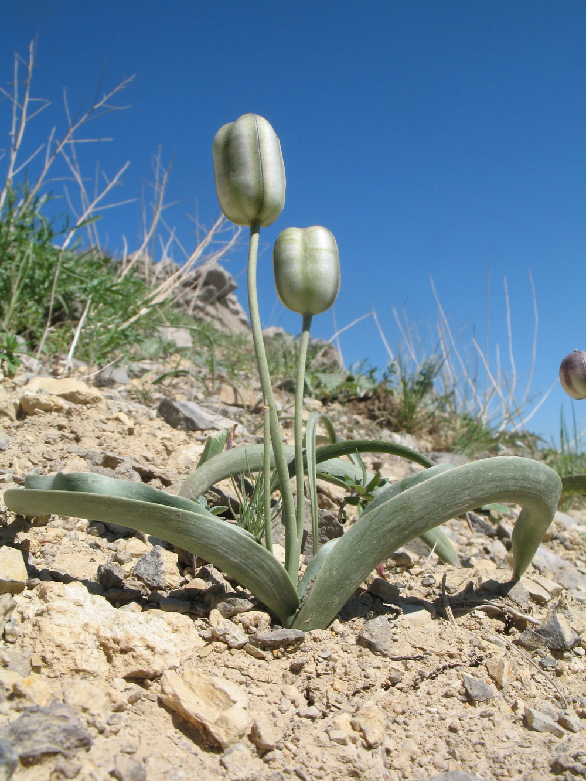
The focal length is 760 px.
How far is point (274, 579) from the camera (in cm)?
26.1
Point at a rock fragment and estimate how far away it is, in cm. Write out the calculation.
Position in the image: (208, 703)
Opposite edges: (163, 675), (248, 729)
Span in pixels = √((248 − 163)² + (729 − 675)²) = 101 px
Physical span ≈ 3.0 cm
Depth = focal length × physical span / span in pixels = 760 × 3.0 / 101 = 22.6 cm
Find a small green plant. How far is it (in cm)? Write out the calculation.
Position in the image: (281, 461)
Opposite edges: (215, 141), (363, 579)
Span in pixels = √((363 − 215)² + (579 − 141)²) = 462 px
Physical span ≈ 16.4 cm
Depth = focal length × physical span / span in pixels = 760 × 16.4 / 462 = 27.0 cm
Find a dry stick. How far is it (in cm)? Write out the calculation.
Position in the image: (65, 248)
Opposite edges: (37, 356), (128, 161)
Span in pixels = √((128 − 37)² + (356 − 161)²) = 215 px
Physical span ≈ 18.0 cm
Depth = focal length × physical span / span in pixels = 760 × 18.0 / 215 = 63.6 cm
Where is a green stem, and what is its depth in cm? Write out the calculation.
Position in the image: (271, 402)
Opposite edges: (252, 224), (295, 580)
Span in pixels = √((295 − 252)² + (580 − 224)²) = 359 px
Physical span ≈ 12.8 cm
Depth = focal length × physical span / span in pixels = 760 × 12.8 / 359 = 27.1 cm
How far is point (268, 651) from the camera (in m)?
0.257
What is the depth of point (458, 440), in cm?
65.9
